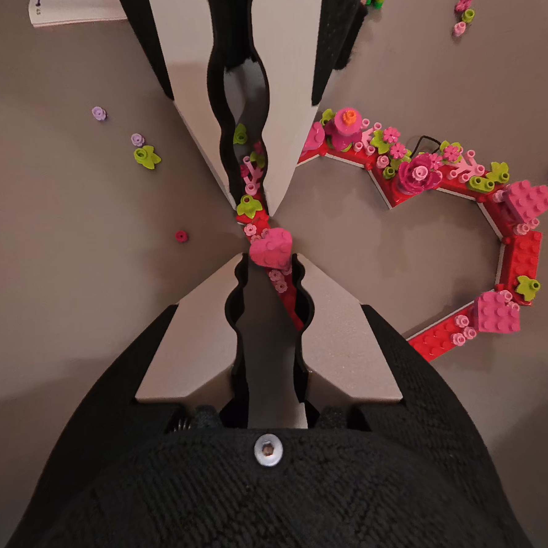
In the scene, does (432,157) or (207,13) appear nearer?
(207,13)

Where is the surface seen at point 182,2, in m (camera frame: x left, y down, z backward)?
(0.034, -0.101, -0.093)

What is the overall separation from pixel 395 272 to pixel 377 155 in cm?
7.7

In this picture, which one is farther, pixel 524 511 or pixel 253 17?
pixel 524 511

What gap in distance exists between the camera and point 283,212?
0.17m

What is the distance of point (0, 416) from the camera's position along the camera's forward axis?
5.74 inches

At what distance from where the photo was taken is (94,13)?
17.3cm

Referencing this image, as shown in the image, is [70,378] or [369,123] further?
[369,123]

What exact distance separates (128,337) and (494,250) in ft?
0.81

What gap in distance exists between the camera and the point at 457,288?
0.17 metres

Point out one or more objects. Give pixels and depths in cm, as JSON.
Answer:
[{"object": "white paper sheet", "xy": [72, 5], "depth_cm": 17.2}]

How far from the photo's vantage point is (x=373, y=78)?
0.18 meters

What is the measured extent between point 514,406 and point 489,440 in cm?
2.7

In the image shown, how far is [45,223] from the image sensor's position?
0.16 metres

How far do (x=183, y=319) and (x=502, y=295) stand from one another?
178 mm

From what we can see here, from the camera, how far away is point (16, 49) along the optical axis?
0.552 feet

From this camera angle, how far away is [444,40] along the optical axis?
0.18 metres

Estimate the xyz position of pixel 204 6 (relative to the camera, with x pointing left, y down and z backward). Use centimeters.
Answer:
(2.6, -9.8, -9.3)
